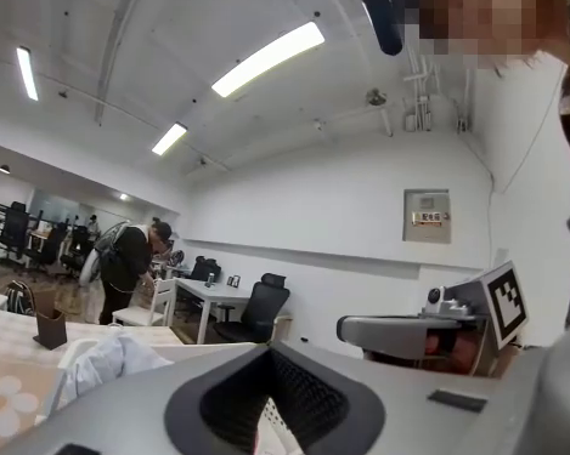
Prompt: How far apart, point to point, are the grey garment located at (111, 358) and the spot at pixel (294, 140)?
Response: Best guess: 295 cm.

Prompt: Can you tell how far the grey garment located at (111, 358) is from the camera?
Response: Around 14 cm.

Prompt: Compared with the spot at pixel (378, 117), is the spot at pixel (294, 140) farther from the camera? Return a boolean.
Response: True

